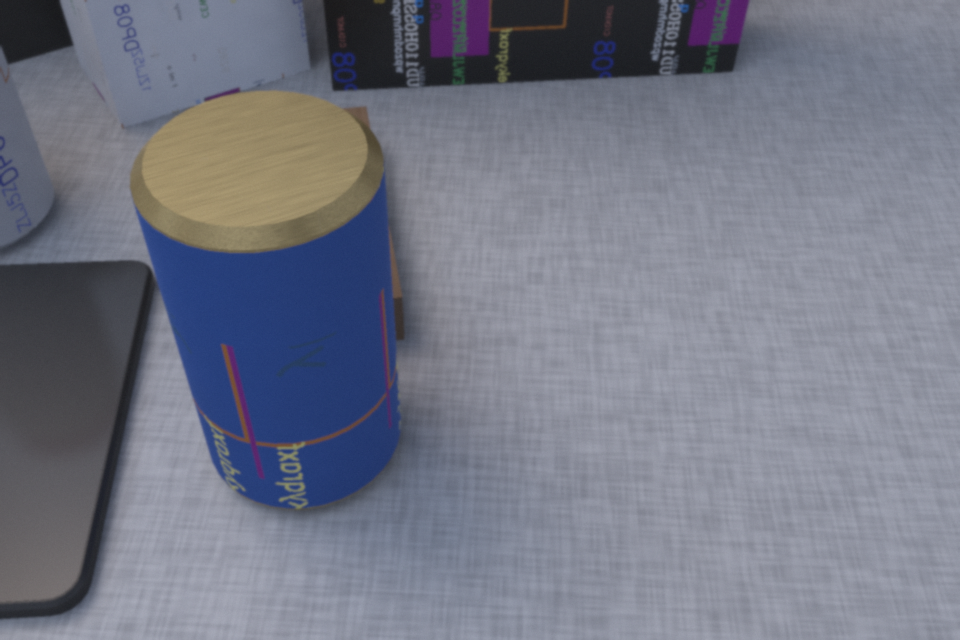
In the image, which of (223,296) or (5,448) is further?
(5,448)

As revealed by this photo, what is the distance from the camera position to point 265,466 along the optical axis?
30.5 cm

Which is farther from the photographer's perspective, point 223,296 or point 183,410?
point 183,410

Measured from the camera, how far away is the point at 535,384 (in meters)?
0.366

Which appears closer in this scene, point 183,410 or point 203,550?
point 203,550

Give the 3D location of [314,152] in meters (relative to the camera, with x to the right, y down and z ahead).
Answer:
(-0.043, -0.044, 0.260)

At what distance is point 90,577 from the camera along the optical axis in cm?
30.5

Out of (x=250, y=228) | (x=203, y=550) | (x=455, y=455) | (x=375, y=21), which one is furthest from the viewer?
(x=375, y=21)

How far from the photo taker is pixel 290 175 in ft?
0.830

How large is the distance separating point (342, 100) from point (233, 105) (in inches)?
8.67

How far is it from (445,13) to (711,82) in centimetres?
14.1

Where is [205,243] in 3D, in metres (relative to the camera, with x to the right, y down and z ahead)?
(-0.066, -0.018, 0.240)

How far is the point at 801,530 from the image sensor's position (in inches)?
12.79

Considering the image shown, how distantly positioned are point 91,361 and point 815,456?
0.851 feet

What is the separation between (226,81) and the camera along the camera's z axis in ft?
1.585

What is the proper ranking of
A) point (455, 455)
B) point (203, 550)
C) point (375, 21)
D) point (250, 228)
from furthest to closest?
1. point (375, 21)
2. point (455, 455)
3. point (203, 550)
4. point (250, 228)

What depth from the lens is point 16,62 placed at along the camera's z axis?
0.507m

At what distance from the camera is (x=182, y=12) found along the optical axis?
0.448m

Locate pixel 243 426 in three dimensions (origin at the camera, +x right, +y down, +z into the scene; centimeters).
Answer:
(-7.0, 3.1, 29.2)

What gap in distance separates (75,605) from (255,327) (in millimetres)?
113

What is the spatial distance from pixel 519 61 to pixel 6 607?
332mm

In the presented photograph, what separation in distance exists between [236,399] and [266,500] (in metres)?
0.051

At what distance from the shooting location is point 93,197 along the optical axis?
0.434 metres
